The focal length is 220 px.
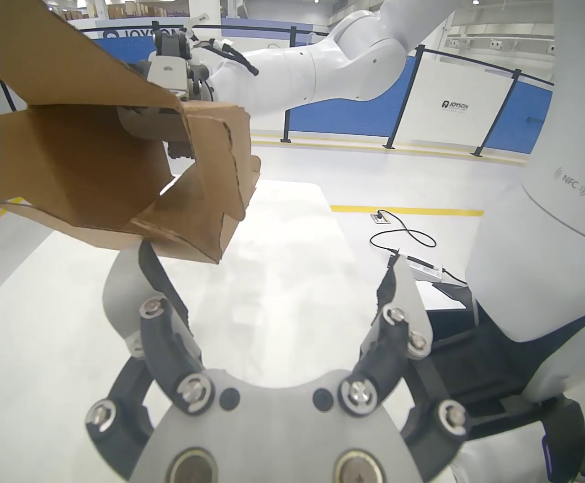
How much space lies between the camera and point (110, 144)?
0.135 metres

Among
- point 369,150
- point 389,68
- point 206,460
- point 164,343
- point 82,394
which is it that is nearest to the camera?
point 206,460

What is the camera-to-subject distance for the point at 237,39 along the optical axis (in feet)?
7.282

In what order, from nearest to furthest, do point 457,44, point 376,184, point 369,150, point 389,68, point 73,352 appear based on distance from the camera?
point 73,352 → point 389,68 → point 376,184 → point 369,150 → point 457,44

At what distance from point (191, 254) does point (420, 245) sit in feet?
5.477

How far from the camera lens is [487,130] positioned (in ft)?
9.527

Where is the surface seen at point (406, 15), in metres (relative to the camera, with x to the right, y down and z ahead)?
(0.166, -0.302, 0.258)

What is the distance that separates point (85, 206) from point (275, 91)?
264mm

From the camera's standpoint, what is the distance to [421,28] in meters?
0.267

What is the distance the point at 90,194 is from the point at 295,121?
10.661 ft

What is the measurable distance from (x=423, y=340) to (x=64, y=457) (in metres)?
0.317

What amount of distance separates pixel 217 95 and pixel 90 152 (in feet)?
0.591

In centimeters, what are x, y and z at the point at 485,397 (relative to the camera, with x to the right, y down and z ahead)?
(52.4, 38.7, 50.5)

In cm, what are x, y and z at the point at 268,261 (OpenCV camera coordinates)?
(-2.0, 2.9, 40.2)

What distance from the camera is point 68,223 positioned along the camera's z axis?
0.375 ft

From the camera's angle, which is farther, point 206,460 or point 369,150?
point 369,150

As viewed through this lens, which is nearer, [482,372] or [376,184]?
[482,372]

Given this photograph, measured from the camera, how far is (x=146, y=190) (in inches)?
6.71

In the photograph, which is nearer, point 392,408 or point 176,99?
point 176,99

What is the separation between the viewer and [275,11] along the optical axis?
13.874 ft

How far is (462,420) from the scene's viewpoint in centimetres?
5.7

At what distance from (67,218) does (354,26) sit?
40.6 centimetres

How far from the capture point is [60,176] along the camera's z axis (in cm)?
10.8
